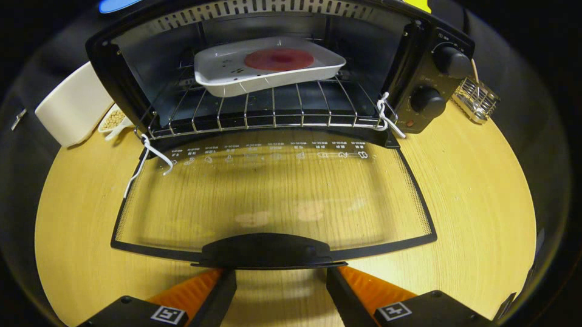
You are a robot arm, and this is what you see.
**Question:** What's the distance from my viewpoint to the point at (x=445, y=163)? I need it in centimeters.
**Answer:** Relative to the camera, the point at (x=445, y=163) sits at a depth of 21.7 cm.

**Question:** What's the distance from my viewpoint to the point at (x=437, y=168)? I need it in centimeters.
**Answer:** Relative to the camera, the point at (x=437, y=168) sits at a depth of 21.0 cm.

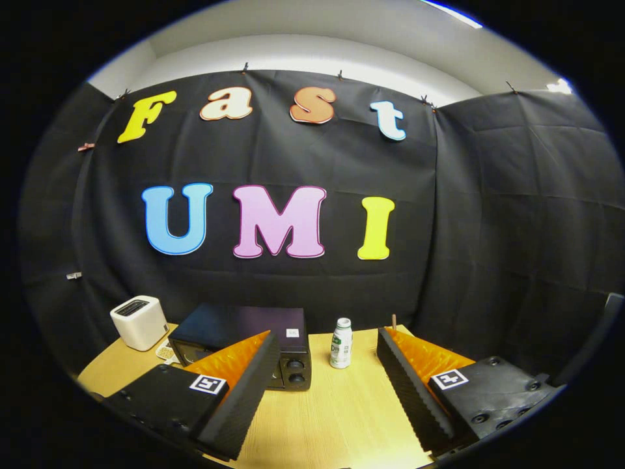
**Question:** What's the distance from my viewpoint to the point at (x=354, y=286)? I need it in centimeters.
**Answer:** Relative to the camera, the point at (x=354, y=286) sits at a depth of 95.9 cm.

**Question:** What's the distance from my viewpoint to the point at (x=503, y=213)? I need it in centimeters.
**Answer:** Relative to the camera, the point at (x=503, y=213) sits at a depth of 69.4 cm.

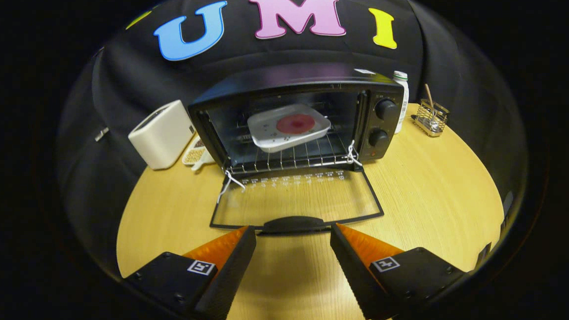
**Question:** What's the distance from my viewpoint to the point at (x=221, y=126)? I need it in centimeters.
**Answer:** Relative to the camera, the point at (x=221, y=126) sits at a depth of 25.6 cm.

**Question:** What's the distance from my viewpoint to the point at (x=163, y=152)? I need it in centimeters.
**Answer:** Relative to the camera, the point at (x=163, y=152) sits at a depth of 35.4 cm.

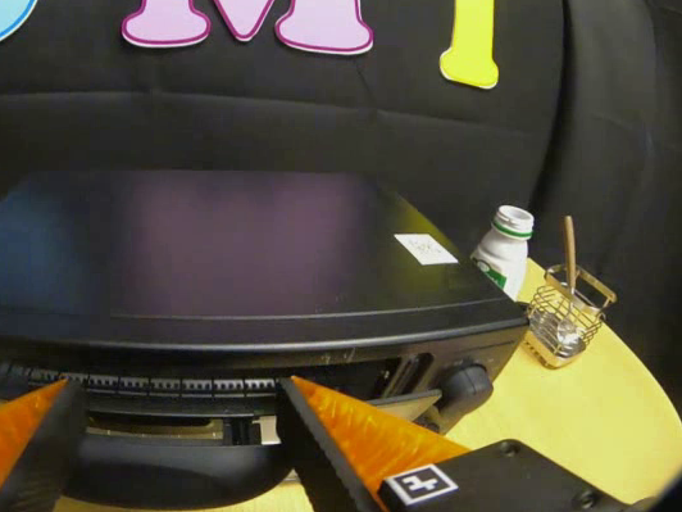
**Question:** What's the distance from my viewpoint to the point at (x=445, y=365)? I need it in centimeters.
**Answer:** Relative to the camera, the point at (x=445, y=365) sits at a depth of 21.0 cm.

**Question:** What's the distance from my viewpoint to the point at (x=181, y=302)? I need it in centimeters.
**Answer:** Relative to the camera, the point at (x=181, y=302) sits at a depth of 17.5 cm.

